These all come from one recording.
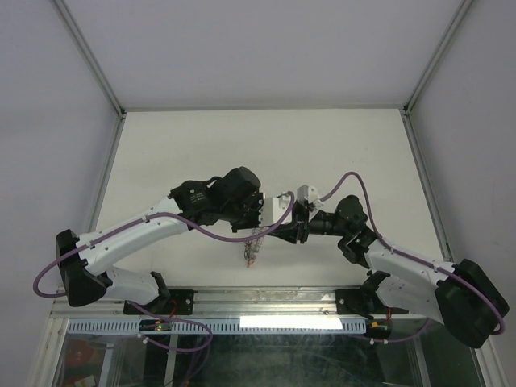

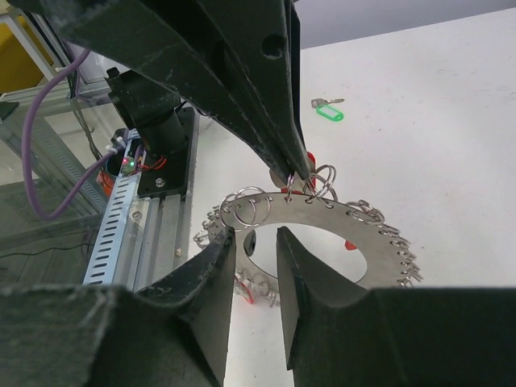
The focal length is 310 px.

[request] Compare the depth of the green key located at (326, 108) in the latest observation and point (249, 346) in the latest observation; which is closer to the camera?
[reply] Point (249, 346) in the latest observation.
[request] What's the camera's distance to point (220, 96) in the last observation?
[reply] 110 millimeters from the camera.
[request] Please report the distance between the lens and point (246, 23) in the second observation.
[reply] 85 millimeters from the camera.
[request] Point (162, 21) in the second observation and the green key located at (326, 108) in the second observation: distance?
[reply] My estimate is 453 millimeters.
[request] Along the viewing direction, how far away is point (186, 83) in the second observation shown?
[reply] I'd estimate 102 millimeters.
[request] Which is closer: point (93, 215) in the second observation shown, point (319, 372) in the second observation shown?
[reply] It's point (319, 372) in the second observation shown.
